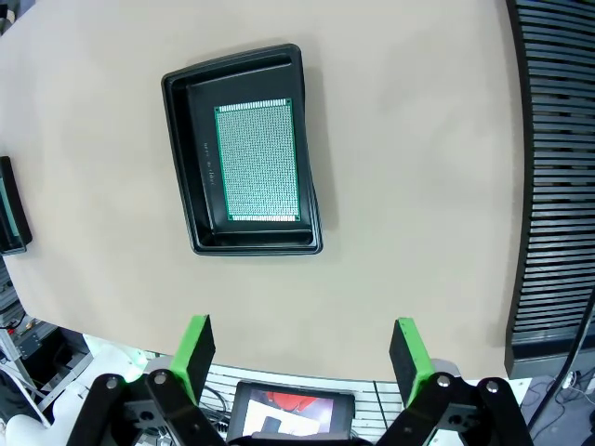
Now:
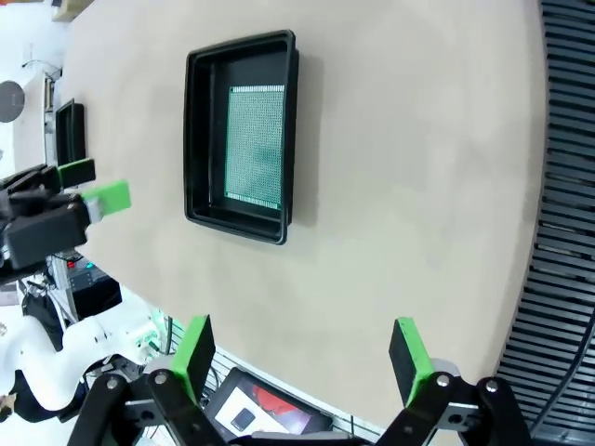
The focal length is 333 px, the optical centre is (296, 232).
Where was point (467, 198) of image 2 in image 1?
[472, 175]
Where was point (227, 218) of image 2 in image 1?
[245, 242]
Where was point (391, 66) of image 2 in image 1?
[393, 72]
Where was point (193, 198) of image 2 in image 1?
[197, 229]
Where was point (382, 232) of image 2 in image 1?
[405, 218]
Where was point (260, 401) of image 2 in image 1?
[280, 404]
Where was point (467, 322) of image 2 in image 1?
[485, 271]
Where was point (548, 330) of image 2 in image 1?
[550, 259]
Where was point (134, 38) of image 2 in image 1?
[66, 69]
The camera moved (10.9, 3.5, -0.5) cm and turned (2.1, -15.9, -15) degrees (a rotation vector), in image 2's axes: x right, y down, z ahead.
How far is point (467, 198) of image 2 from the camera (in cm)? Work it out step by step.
In image 1: (472, 175)
Lens distortion: too large to triangulate
Estimated depth ≈ 22.3 cm
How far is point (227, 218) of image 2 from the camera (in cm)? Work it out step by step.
In image 1: (245, 242)
Lens distortion: small
With the camera's turn undone = (245, 242) rotated by (-2.1, 15.9, 15) degrees = (335, 253)
Shift in x = 335 - 227 = 108 px
Pixels from centre = 335 - 296 = 39 px
Depth = (focal length * move right - pixels from centre * move ahead) / shift = (333 * 10.9 - 39 * (-0.5)) / 108 = (3629.7 - (-19.5)) / 108 = 3649.2 / 108 = 33.8 cm
